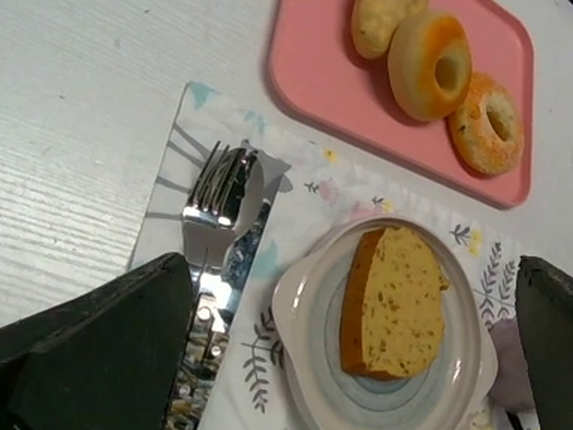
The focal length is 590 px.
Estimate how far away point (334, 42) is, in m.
0.482
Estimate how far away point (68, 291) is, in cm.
32.6
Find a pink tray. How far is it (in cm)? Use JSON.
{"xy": [325, 84], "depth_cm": 46.8}
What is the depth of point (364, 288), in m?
0.419
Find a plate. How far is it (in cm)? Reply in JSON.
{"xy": [377, 423], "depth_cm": 42.9}
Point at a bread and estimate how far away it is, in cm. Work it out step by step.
Location: (391, 324)
Opposite edges: (389, 380), (398, 227)
Apparent size = √((398 - 389)² + (380 - 227)²) = 153 px
Real size ≈ 11.1 cm
Distance from the camera = focal length · real size / apparent size = 590 · 11.1 / 153 = 42.8 cm
